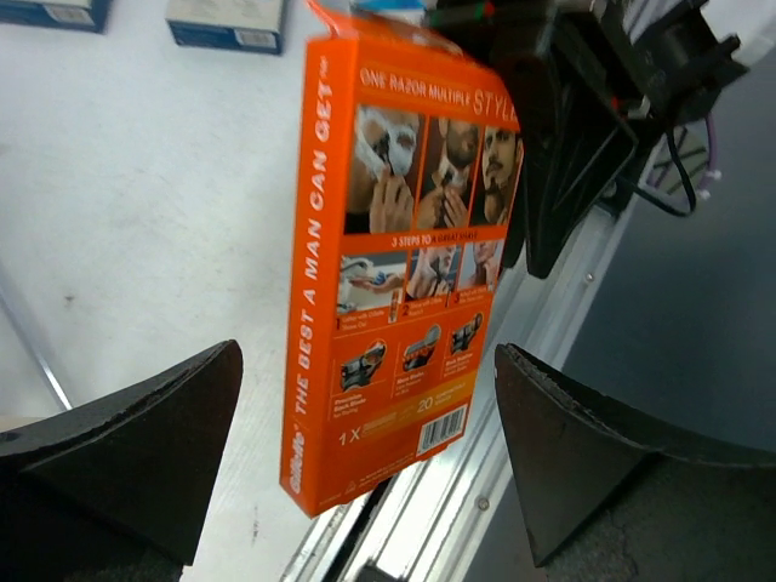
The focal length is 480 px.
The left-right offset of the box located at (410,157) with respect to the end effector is 0.5 inches right.
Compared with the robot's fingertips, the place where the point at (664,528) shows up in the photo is lower.
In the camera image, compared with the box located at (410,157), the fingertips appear lower.
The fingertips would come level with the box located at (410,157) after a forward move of 2.2 inches.
